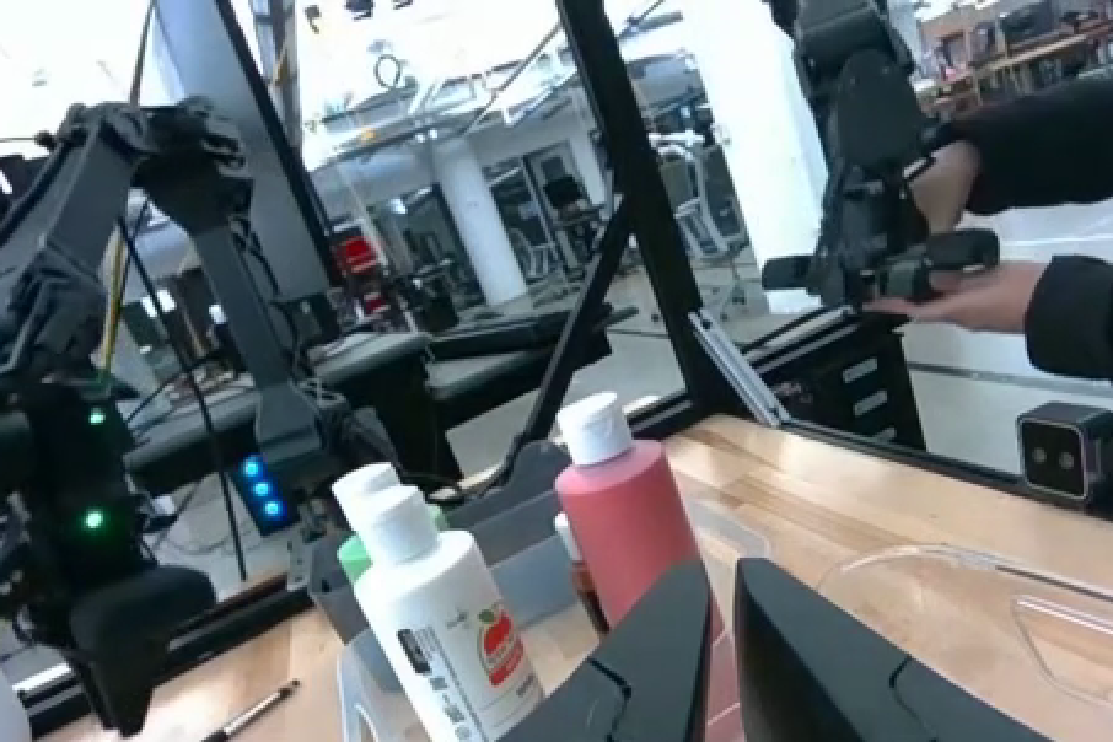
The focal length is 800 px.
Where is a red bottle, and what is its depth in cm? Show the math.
Position in the image: (617, 490)
Opposite edges: (571, 523), (674, 482)
Span in the image = √((674 - 571)² + (523 - 482)²) = 111 px
Actual span ≈ 4.6 cm
Depth = focal length · actual span / span in the image = 800 · 4.6 / 111 = 33.2 cm
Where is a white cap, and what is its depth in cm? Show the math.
Position in the image: (595, 428)
Opposite edges: (566, 441), (626, 418)
Span in the image = √((626 - 566)² + (441 - 418)²) = 64 px
Actual span ≈ 2.6 cm
Depth = focal length · actual span / span in the image = 800 · 2.6 / 64 = 32.5 cm
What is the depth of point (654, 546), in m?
0.326
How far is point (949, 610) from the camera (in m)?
0.410
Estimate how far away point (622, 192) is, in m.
0.784
